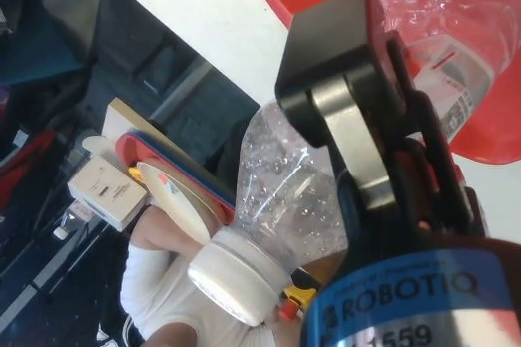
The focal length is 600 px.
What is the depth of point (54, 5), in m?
1.976
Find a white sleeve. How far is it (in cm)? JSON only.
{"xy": [147, 266], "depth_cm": 178.7}
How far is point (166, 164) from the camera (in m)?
1.216
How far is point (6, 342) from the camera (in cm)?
392.7
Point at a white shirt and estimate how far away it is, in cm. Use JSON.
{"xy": [158, 296], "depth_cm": 183.4}
